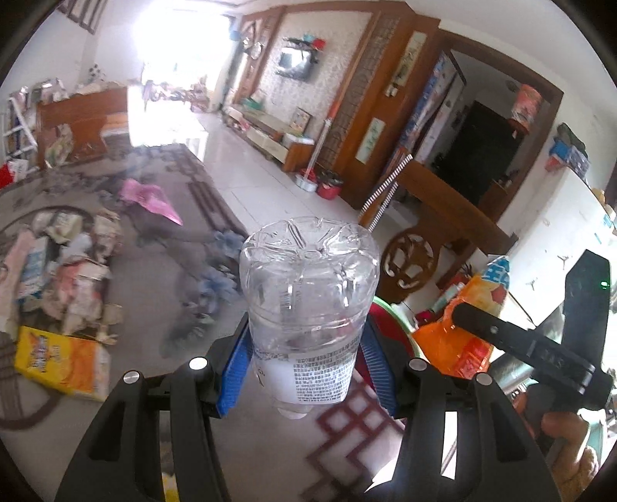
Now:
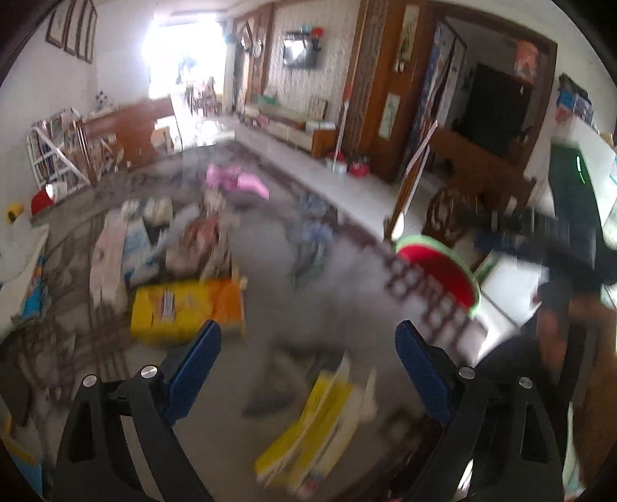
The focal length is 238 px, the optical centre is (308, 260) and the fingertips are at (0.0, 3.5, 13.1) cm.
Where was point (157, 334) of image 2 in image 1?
[32, 376]
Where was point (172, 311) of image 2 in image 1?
[44, 358]
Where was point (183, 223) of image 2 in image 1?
[69, 255]
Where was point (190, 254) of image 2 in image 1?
[55, 301]
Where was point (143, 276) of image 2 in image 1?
[34, 305]
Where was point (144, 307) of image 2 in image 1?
[25, 344]
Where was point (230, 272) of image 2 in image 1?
[97, 328]
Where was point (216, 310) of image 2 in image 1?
[73, 372]
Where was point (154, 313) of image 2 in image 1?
[31, 354]
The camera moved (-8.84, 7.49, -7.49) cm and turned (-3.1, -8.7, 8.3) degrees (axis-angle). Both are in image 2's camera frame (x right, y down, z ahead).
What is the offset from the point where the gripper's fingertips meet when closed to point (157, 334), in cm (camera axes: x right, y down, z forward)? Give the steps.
Same point in image 1: (32, 376)
Lens distortion: too large to triangulate
Estimated depth ≈ 20.6 cm
Right of the camera ≈ -16.0 cm
Down from the camera ≈ 7.8 cm
Offset = (right, down, depth) − fingertips = (-16.0, 7.8, 20.6) − (0.0, 3.5, 13.1) = (-16.0, 4.3, 7.5) cm
Between the fingers? no
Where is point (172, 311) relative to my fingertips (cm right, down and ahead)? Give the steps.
Same point in image 1: (44, 358)
Lens distortion: too large to triangulate
Estimated depth ≈ 22.2 cm
Right of the camera ≈ -14.6 cm
Down from the camera ≈ 5.5 cm
Offset = (right, down, depth) − fingertips = (-14.6, 5.5, 22.2) − (0.0, 3.5, 13.1) = (-14.6, 2.0, 9.1) cm
Between the fingers? no
